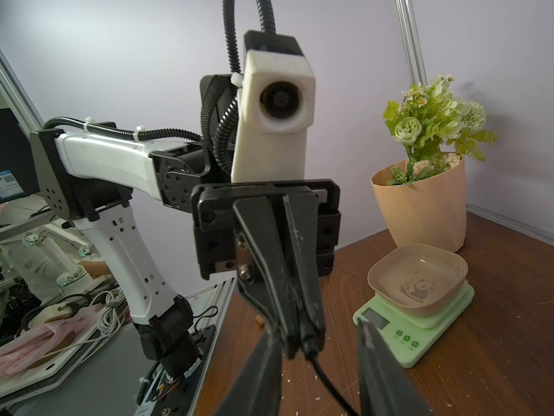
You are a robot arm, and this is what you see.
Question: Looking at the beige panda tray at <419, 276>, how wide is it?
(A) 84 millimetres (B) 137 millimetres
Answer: (B)

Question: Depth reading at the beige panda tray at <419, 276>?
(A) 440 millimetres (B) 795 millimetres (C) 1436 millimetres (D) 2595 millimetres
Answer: (A)

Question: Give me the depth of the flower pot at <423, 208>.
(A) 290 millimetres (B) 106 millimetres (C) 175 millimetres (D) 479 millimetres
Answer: (D)

